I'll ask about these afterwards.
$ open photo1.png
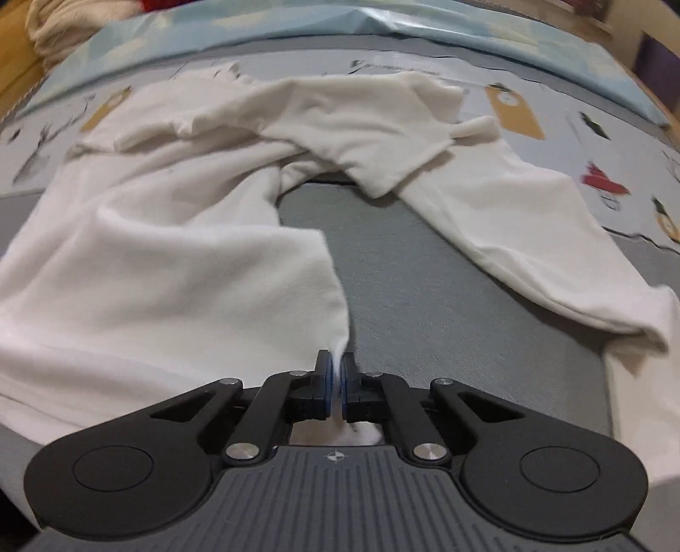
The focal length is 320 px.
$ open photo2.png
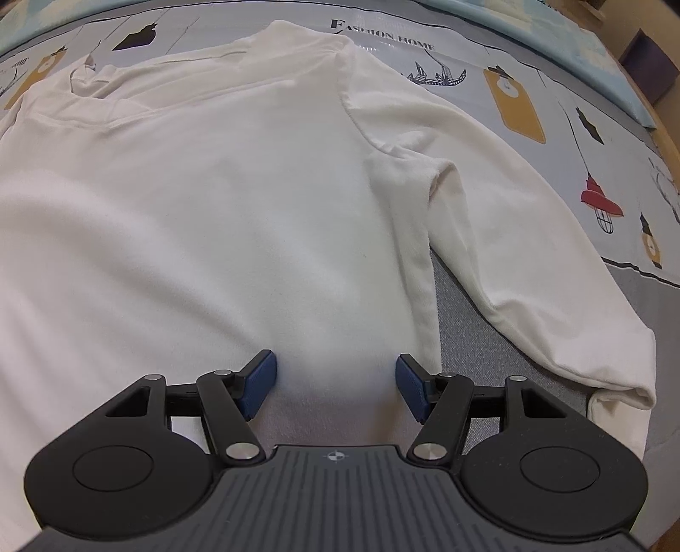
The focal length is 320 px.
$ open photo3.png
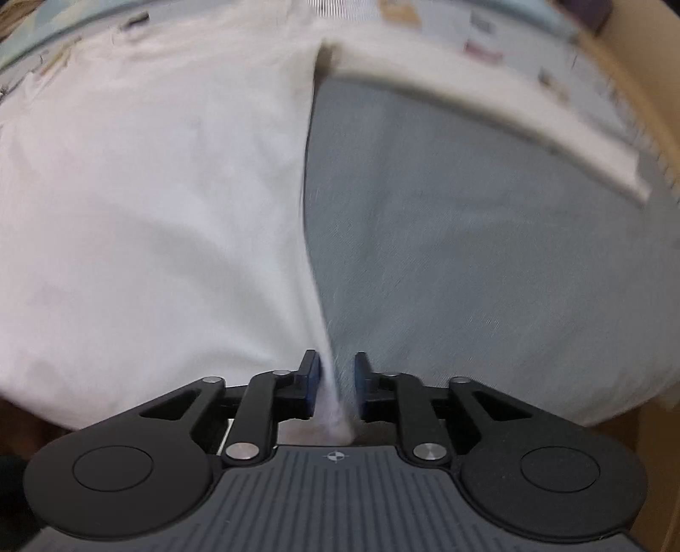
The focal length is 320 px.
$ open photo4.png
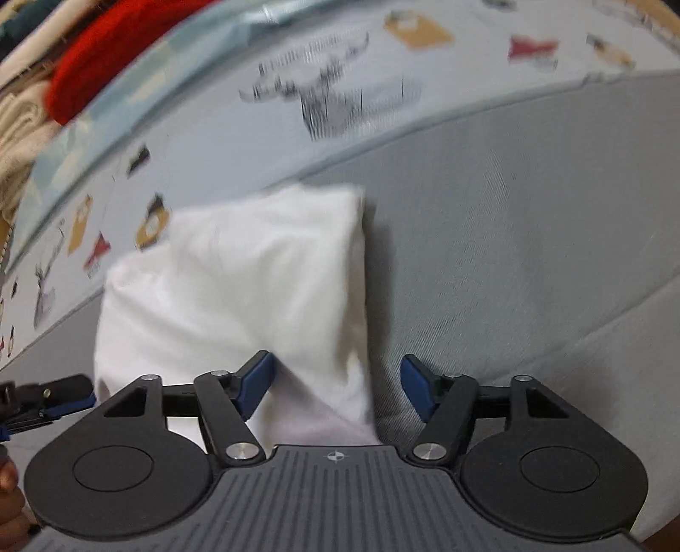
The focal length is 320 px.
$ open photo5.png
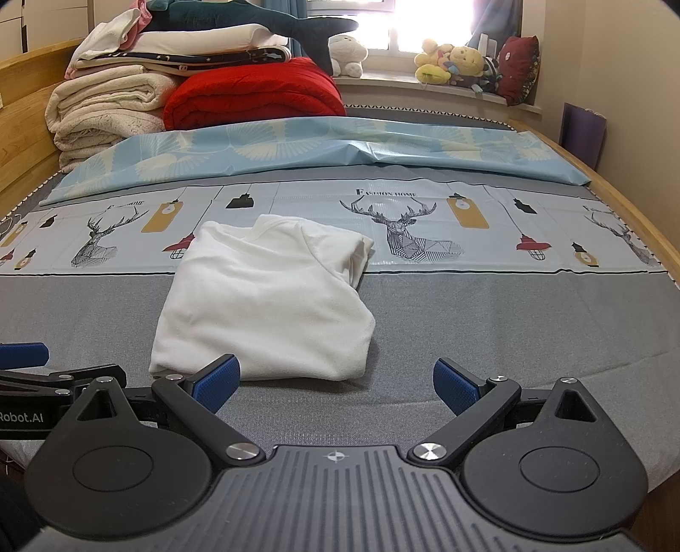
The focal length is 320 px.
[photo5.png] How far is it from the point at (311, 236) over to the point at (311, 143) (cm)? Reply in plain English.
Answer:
distance from the point at (311, 236) to the point at (311, 143) is roughly 47.8 centimetres
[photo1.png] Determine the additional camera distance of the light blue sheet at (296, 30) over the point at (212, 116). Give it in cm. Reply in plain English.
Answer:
The depth gap between the point at (212, 116) and the farther light blue sheet at (296, 30) is 19.1 centimetres.
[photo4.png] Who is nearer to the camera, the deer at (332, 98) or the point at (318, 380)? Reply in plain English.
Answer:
Weighing the deer at (332, 98) against the point at (318, 380) for camera distance, the nearer is the point at (318, 380).
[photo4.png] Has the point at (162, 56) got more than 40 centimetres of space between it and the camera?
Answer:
yes
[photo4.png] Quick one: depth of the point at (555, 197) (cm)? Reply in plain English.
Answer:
The camera depth at the point at (555, 197) is 17.2 centimetres.
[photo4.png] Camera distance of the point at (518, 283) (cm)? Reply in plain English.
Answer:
The camera is separated from the point at (518, 283) by 16.3 centimetres.
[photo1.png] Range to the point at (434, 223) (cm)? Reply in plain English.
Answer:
The distance from the camera to the point at (434, 223) is 22.4 centimetres.
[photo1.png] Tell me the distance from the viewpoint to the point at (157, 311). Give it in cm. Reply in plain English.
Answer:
The point at (157, 311) appears at a camera distance of 15.0 centimetres.
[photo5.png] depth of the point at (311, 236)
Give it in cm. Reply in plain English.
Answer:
The point at (311, 236) is at a depth of 40.3 centimetres.
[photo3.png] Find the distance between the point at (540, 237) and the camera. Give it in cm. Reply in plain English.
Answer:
From where the picture was taken, the point at (540, 237) is about 21.7 centimetres away.
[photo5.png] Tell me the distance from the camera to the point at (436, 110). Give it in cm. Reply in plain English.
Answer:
The camera sees the point at (436, 110) at a depth of 123.3 centimetres.
